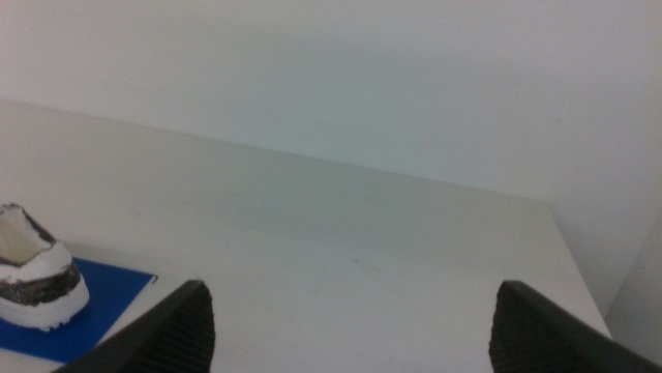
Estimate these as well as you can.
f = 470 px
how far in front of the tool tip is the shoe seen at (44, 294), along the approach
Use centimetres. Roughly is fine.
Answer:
About 18 centimetres along the axis.
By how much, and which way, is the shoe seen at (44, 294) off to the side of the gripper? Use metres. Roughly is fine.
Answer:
Maybe 0.20 metres left.
